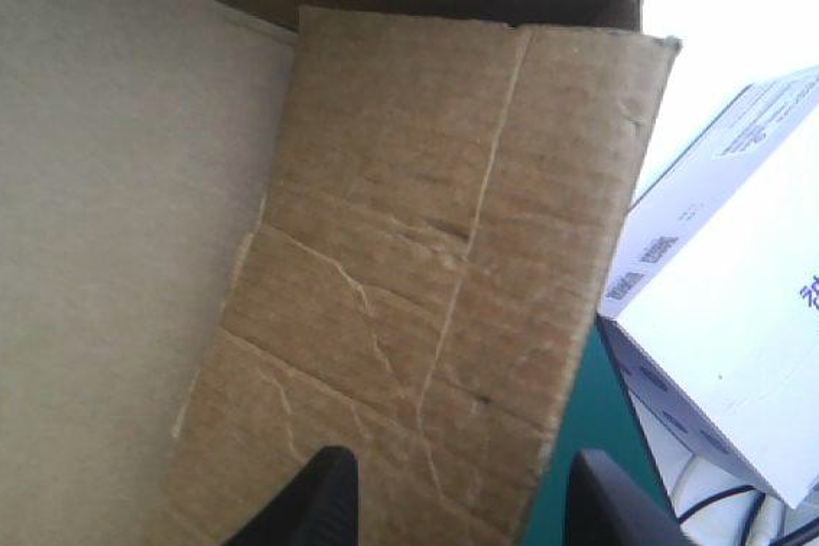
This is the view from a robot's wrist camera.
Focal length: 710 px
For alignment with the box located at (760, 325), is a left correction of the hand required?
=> no
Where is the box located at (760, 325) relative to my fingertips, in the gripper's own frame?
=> 10.9 cm to the right, 2.3 cm down, 14.0 cm forward
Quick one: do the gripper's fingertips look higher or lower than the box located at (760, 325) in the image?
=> lower
